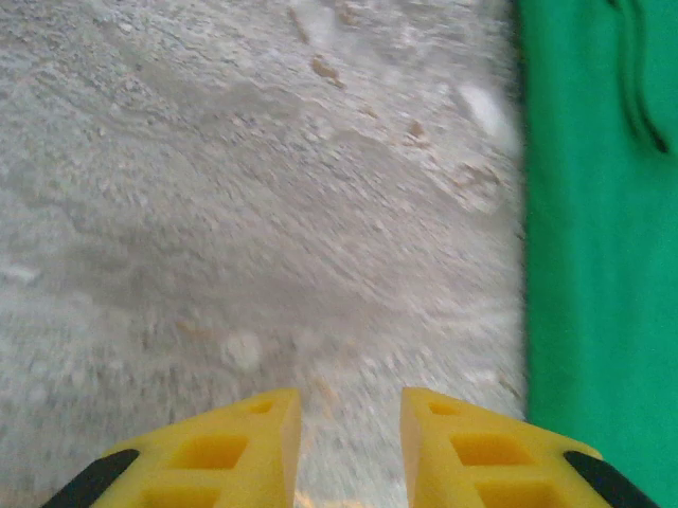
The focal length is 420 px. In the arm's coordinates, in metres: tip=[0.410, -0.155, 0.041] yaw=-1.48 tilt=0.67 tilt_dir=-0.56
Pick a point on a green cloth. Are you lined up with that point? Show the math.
Green cloth: at (601, 57)
Spot straight below the gripper: (309, 385)
Error right in the image ≈ 0.109 m
Error up in the image ≈ 0.112 m
Image right, in the arm's axes = (cos(yaw), sin(yaw)) = (cos(-1.48), sin(-1.48)) = (0.091, -0.996)
Image up, in the arm's axes = (-sin(yaw), cos(yaw)) = (0.996, 0.091)
Move = error right × image right + error up × image up = 0.109 × (0.091, -0.996) + 0.112 × (0.996, 0.091) = (0.121, -0.098) m
Target = tip + move = (0.410, -0.155) + (0.121, -0.098) = (0.531, -0.253) m
Distance to move = √(0.121² + (-0.098)²) = 0.156 m
Lined up (within 0.02 m)? 0.156 ≥ 0.02, so no
